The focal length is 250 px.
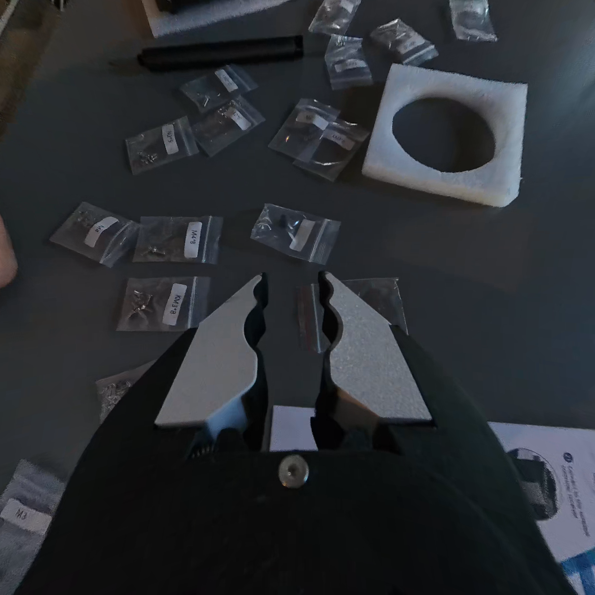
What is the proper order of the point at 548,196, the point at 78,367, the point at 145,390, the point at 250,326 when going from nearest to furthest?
the point at 145,390, the point at 250,326, the point at 78,367, the point at 548,196

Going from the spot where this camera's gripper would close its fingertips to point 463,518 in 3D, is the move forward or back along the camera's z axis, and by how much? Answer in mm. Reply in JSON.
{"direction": "back", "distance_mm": 109}

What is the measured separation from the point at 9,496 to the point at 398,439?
9.16 inches

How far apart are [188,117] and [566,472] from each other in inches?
15.07

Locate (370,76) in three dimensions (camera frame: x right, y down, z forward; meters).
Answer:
(0.070, -0.212, 0.240)

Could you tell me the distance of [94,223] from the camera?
0.201m

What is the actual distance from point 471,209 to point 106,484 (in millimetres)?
256

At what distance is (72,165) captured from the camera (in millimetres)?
218

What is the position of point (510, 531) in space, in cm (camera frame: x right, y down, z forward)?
(3.9, 4.3, 4.5)

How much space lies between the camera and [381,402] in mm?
67

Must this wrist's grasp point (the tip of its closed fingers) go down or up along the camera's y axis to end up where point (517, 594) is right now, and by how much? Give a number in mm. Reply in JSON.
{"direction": "down", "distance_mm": 57}

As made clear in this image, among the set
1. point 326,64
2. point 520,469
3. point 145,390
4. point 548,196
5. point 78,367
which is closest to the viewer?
point 145,390

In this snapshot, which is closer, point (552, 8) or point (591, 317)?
point (591, 317)

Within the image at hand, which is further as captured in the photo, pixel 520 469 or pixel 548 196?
pixel 548 196

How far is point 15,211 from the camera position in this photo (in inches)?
8.09

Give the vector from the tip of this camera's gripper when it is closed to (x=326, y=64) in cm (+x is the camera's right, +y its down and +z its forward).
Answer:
(3.0, -21.6, 9.2)

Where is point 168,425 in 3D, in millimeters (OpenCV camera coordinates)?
(-32, 32, 62)

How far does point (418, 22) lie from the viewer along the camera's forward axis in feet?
0.854

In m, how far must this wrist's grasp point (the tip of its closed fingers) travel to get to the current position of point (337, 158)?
0.127

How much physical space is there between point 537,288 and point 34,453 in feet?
1.160

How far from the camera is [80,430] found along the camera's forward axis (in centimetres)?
15.9

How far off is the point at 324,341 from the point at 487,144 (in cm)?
22.3

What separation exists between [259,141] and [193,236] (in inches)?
4.16

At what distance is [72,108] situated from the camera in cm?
23.6

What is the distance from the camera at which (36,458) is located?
0.509ft

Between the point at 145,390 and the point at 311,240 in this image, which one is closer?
the point at 145,390

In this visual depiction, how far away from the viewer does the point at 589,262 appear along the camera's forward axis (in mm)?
185
